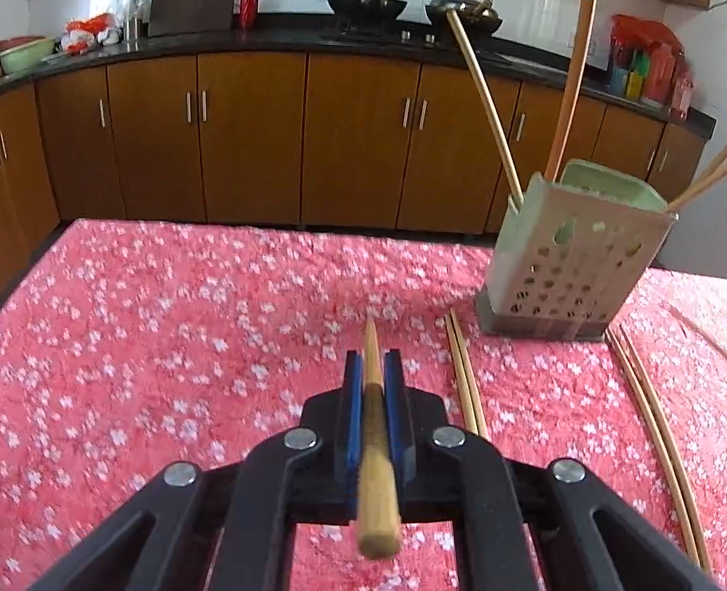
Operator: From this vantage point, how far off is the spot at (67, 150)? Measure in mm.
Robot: Its depth is about 1140 millimetres.
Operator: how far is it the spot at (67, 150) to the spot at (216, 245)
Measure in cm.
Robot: roughly 139.7 centimetres
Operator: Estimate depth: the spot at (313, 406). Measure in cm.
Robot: That's 9.4 centimetres.
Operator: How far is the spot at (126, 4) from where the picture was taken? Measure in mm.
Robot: It's about 1124 millimetres away.
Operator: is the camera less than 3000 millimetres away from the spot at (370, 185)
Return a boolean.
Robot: True
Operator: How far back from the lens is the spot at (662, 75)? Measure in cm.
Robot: It's about 121.1 centimetres away.
